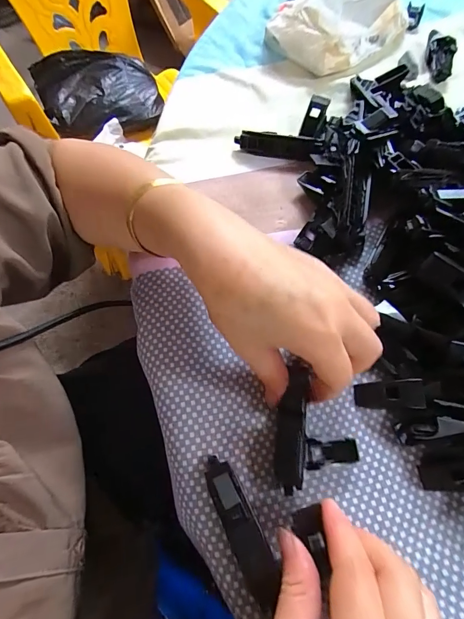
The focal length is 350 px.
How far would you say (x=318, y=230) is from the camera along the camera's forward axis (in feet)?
0.949

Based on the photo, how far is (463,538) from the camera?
20.8cm

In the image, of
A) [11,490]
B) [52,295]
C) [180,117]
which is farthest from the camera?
[52,295]

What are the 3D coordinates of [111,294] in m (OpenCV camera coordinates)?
(-0.422, -0.052, 1.240)

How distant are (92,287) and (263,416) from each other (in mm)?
1125

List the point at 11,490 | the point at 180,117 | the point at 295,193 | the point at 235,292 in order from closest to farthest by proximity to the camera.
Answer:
the point at 235,292 < the point at 11,490 < the point at 295,193 < the point at 180,117

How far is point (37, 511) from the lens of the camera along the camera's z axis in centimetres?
22.1

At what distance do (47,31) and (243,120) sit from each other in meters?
0.997

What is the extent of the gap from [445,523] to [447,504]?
1.1 cm

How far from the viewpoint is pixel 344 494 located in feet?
0.713

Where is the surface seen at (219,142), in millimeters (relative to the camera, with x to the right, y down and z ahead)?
(-12, -157, 332)

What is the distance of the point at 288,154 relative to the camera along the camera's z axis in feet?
1.057

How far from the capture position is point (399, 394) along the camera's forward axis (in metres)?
0.223

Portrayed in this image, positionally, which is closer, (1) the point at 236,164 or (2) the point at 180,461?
(2) the point at 180,461

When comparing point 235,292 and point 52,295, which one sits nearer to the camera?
point 235,292

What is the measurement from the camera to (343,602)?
15.1 centimetres

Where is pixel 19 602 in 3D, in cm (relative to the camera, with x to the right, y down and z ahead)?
(-12.2, 16.8, 20.4)

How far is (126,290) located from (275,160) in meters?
1.005

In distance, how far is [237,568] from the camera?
0.659 feet

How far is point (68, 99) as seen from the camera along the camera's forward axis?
0.899m

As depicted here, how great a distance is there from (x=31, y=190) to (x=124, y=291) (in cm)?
102.8

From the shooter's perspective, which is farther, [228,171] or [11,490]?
[228,171]

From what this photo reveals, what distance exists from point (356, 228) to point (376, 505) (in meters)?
0.192
